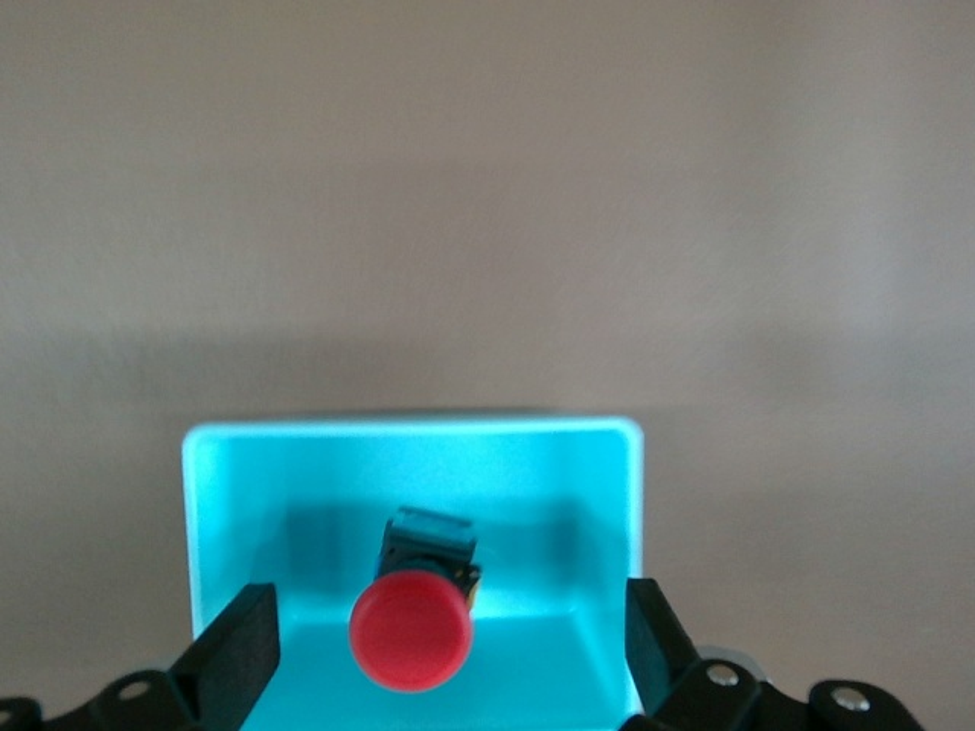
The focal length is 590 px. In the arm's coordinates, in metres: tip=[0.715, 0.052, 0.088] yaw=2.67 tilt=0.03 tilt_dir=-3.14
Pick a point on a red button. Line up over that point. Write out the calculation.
Red button: pixel (410, 632)
Going straight down, the gripper lands at: (462, 500)
Offset right in the picture: about -0.015 m
Offset up in the picture: about -0.018 m
Picture right, in the arm's axes = (cos(yaw), sin(yaw)) = (cos(2.67), sin(2.67)) = (-0.891, 0.454)
Picture up, in the arm's axes = (-sin(yaw), cos(yaw)) = (-0.454, -0.891)
Move = offset right * picture right + offset up * picture up = -0.015 * (-0.891, 0.454) + (-0.018) * (-0.454, -0.891) = (0.022, 0.009) m
Target = tip + move = (0.715, 0.052) + (0.022, 0.009) = (0.737, 0.061) m
Distance to move = sqrt(0.022^2 + 0.009^2) = 0.024 m
Lined up already (within 0.02 m)? 0.024 >= 0.02, so no
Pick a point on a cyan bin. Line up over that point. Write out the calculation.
Cyan bin: pixel (413, 457)
Going straight down, the gripper lands at: (462, 500)
Offset right in the picture: about -0.021 m
Offset up in the picture: about 0.019 m
Picture right, in the arm's axes = (cos(yaw), sin(yaw)) = (cos(2.67), sin(2.67)) = (-0.891, 0.454)
Picture up, in the arm's axes = (-sin(yaw), cos(yaw)) = (-0.454, -0.891)
Move = offset right * picture right + offset up * picture up = -0.021 * (-0.891, 0.454) + 0.019 * (-0.454, -0.891) = (0.010, -0.026) m
Target = tip + move = (0.715, 0.052) + (0.010, -0.026) = (0.725, 0.026) m
Distance to move = sqrt(0.010^2 + (-0.026)^2) = 0.028 m
Lined up already (within 0.02 m)? 0.028 >= 0.02, so no
